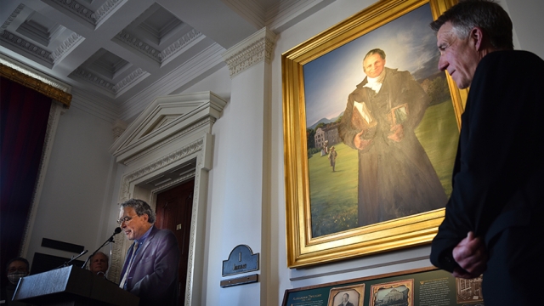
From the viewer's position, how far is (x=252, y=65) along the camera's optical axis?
18.4 ft

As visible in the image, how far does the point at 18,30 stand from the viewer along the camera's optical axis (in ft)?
21.6

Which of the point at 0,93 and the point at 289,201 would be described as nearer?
the point at 289,201

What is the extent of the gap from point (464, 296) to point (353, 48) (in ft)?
8.79

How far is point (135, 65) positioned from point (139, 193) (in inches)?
78.5

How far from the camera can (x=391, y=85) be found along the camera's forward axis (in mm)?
4137

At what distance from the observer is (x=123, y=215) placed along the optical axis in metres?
5.04

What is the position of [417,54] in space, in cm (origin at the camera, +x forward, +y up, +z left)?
(405, 89, -132)

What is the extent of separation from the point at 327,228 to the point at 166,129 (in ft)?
10.7

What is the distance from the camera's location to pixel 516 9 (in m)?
3.53

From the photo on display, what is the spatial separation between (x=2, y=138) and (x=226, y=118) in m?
3.24

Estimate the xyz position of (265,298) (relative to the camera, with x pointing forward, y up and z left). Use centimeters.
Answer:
(419, -136, 6)

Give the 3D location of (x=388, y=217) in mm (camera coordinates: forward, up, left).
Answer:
(3688, -529, -956)

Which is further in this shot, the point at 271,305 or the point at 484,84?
the point at 271,305

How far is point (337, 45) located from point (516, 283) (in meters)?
3.93

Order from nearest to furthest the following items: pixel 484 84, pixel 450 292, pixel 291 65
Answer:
1. pixel 484 84
2. pixel 450 292
3. pixel 291 65

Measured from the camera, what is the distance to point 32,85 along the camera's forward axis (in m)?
6.81

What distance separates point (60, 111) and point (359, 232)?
546 centimetres

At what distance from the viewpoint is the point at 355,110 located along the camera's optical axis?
4328mm

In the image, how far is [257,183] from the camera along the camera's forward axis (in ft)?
15.5

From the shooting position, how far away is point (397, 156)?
384cm

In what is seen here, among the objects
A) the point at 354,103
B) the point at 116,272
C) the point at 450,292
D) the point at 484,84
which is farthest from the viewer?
the point at 116,272

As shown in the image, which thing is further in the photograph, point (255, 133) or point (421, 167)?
point (255, 133)
